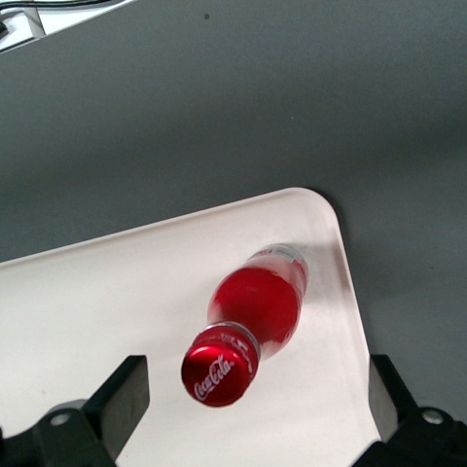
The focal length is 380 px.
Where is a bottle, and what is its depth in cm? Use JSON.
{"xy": [255, 305], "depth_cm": 18.2}
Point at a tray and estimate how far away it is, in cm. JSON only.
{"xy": [53, 318], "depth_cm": 33.3}
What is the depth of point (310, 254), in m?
0.306
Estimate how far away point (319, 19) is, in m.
0.291
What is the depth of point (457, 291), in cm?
30.1
